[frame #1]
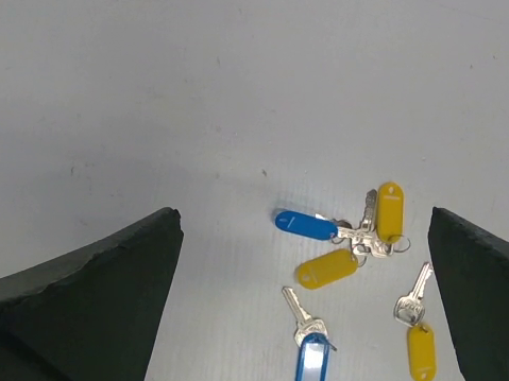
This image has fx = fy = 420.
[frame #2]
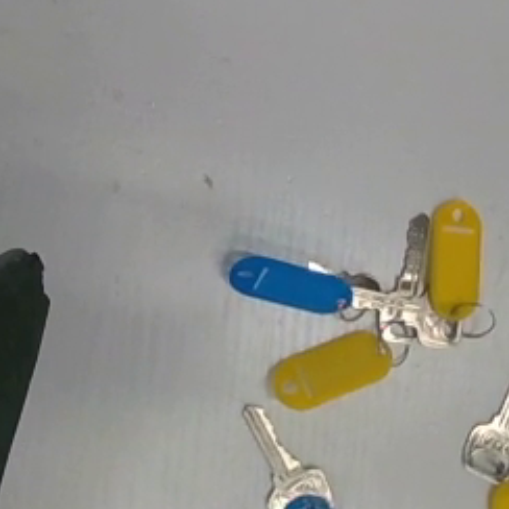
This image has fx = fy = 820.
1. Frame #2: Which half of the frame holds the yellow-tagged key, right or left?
right
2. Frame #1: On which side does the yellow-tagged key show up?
right
